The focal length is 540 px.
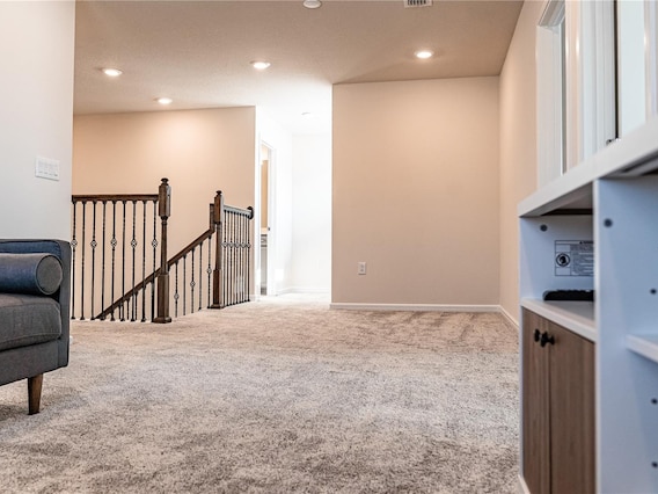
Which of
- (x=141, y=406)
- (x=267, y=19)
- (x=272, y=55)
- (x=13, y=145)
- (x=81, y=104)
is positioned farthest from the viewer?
(x=81, y=104)

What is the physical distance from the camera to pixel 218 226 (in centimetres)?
502

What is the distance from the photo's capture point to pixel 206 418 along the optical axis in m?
1.69

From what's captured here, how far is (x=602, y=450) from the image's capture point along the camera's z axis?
567mm

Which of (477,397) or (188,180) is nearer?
(477,397)

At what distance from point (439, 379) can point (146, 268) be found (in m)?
4.92

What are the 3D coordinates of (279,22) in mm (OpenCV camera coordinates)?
(-349, -1591, 3865)

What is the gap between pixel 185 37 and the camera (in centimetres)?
414

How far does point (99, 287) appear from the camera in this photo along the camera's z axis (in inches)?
256

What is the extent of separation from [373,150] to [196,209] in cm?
226

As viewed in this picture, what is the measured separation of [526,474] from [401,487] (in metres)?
0.27

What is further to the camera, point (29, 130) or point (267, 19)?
point (267, 19)

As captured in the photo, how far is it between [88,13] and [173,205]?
111 inches

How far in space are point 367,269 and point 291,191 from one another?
2.78 m

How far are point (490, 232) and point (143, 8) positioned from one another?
11.2ft

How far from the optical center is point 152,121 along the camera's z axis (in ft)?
20.9

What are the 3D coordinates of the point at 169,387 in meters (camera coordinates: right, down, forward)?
(-0.61, 0.54, 2.07)

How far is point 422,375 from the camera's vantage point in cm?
229

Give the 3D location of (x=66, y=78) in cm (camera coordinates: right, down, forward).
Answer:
(-154, -99, 320)

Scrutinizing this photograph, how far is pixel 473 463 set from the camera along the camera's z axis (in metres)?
1.33

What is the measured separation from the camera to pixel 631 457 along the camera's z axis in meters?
0.56

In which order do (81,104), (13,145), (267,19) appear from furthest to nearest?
1. (81,104)
2. (267,19)
3. (13,145)

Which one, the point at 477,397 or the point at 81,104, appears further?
the point at 81,104
